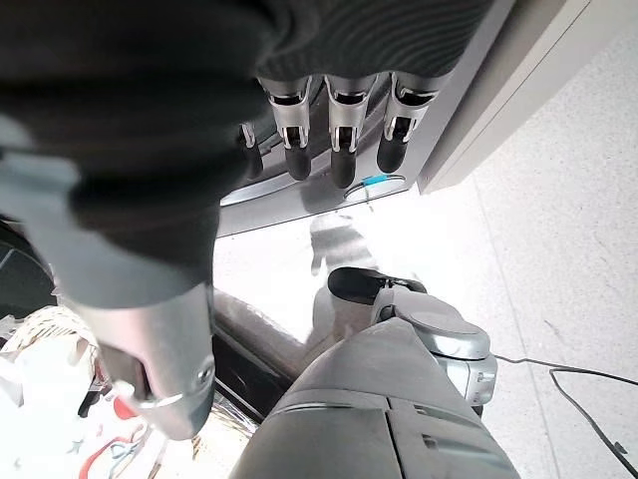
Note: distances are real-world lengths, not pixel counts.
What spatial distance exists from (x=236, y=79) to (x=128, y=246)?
0.114 feet

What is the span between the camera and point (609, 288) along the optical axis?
1.797 ft

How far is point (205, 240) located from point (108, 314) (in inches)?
1.03

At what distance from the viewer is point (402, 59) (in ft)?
0.225

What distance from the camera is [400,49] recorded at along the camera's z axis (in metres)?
0.066

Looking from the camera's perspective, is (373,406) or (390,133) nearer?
(373,406)

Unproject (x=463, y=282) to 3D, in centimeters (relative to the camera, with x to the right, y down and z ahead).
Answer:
(29.1, 5.2, 57.8)

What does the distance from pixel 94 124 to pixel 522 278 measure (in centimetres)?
67.4

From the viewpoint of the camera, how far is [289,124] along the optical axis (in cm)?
14.7

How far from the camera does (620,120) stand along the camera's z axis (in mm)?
569

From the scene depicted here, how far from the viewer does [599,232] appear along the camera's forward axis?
0.558 metres

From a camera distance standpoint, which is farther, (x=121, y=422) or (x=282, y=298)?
(x=282, y=298)

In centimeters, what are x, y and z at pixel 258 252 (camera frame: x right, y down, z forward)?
(-9.2, -0.4, 63.9)

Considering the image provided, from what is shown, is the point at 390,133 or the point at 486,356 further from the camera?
the point at 486,356

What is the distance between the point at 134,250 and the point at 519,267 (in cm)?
66.1

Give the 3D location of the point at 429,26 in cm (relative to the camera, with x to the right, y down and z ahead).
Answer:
(2.4, -4.4, 6.1)

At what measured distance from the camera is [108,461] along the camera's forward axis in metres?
0.304

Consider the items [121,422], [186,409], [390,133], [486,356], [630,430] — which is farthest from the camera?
[630,430]

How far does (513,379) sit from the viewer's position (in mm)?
551

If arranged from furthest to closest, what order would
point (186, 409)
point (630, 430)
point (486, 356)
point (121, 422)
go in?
point (630, 430) > point (121, 422) > point (486, 356) > point (186, 409)

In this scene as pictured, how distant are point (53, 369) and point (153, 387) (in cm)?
35.0

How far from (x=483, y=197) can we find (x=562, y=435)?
0.431 metres

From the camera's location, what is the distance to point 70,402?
0.329 m
